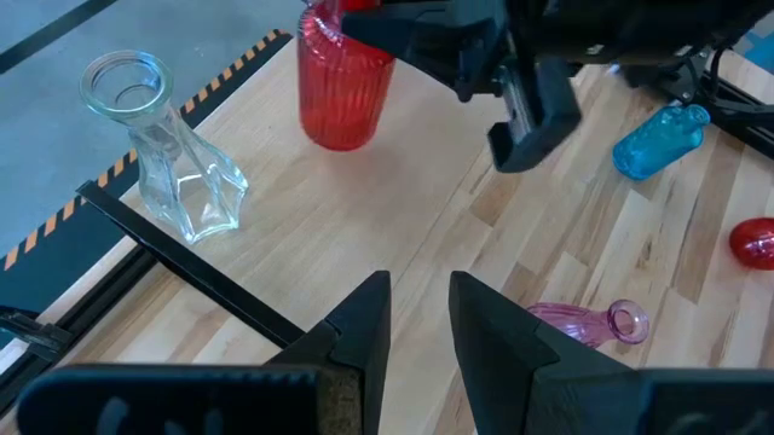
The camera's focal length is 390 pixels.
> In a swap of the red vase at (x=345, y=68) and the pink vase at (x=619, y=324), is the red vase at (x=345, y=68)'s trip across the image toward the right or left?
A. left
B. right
B
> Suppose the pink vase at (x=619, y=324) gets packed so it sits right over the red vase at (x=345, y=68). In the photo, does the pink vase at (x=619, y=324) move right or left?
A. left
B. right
A
